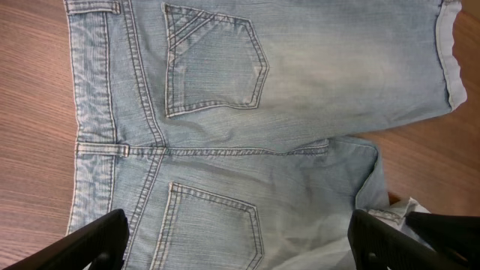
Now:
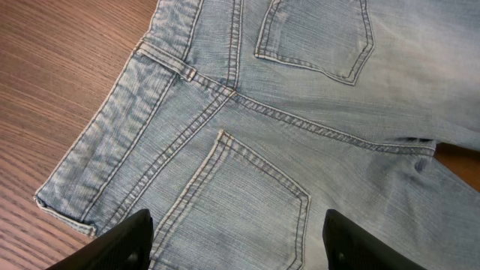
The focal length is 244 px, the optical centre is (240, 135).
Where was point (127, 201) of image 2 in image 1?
hidden
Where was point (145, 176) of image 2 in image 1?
hidden
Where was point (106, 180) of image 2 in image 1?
hidden
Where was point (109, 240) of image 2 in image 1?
on the gripper
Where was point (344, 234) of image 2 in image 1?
on the gripper
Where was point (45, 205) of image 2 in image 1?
out of view
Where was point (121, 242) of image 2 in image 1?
on the gripper
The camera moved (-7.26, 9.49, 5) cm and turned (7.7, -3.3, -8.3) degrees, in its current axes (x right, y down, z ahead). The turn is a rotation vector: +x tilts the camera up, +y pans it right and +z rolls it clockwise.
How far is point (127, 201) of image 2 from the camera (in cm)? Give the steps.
Same point in image 1: hidden, so can't triangulate
Depth by eye ~ 21.1 cm
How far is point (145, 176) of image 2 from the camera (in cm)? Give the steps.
Same point in image 1: hidden, so can't triangulate
Depth by eye ~ 21.6 cm
